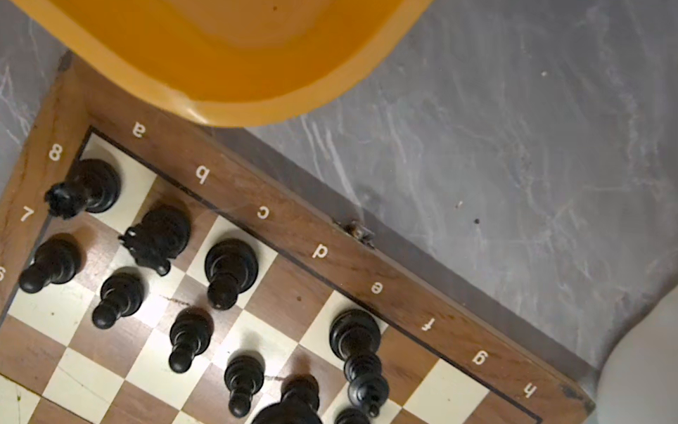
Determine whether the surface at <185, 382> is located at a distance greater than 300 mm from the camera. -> No
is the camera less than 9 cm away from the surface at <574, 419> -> No
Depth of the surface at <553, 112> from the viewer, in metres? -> 0.189 m
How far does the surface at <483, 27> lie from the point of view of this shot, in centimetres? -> 17.9 cm
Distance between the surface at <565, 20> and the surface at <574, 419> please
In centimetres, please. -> 14.7 cm
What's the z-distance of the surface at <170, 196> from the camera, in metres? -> 0.167 m
